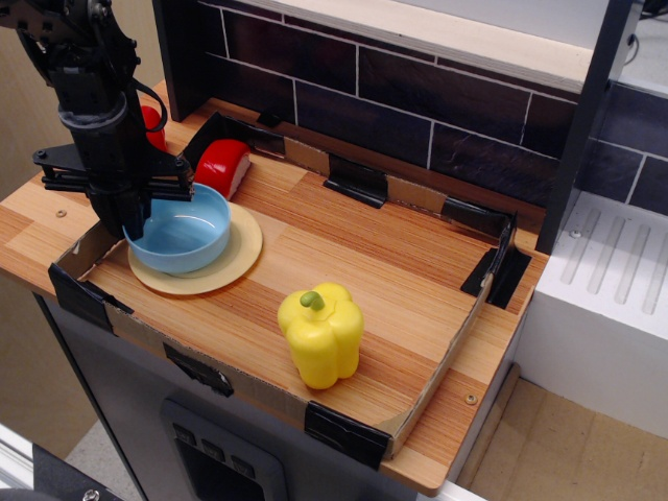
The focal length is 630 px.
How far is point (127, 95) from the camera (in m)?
0.390
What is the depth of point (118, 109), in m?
0.374
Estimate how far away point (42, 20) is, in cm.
29.2
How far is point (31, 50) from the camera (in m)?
0.336
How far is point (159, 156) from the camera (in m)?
0.415
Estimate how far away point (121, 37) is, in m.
0.355
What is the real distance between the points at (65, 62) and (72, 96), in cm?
2.0
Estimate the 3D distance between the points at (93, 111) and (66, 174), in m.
0.080
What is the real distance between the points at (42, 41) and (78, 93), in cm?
3.7
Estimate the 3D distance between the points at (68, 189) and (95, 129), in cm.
8.1
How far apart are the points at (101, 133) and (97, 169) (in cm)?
4.1
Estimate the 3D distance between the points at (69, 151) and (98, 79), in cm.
8.5
